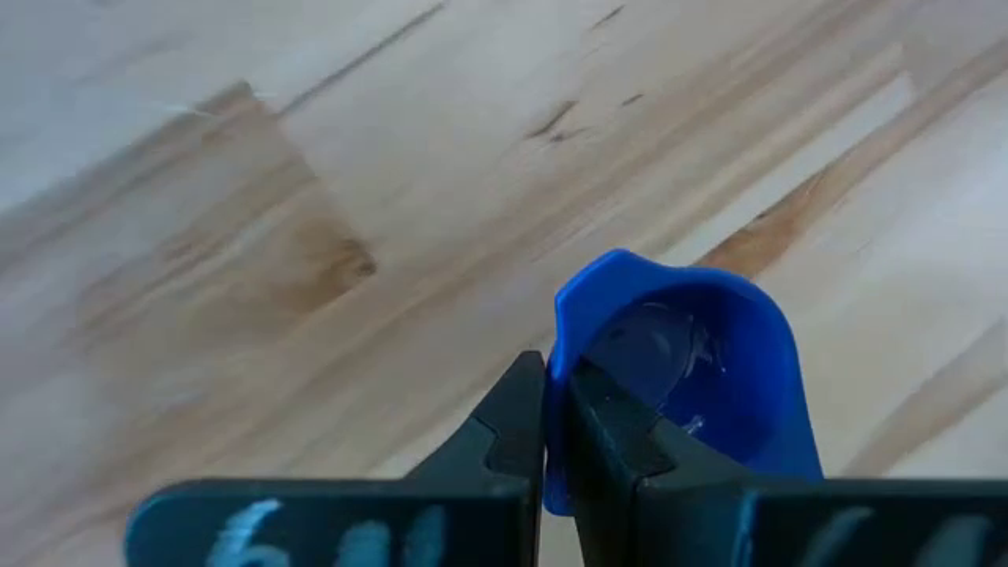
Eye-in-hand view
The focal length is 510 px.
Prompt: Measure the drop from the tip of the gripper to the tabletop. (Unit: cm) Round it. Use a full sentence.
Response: The tool tip's height over the tabletop is 2 centimetres.

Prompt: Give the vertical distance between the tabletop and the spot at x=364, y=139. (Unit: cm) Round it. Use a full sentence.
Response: Measured up from the tabletop, the spot at x=364, y=139 is at 0 centimetres.

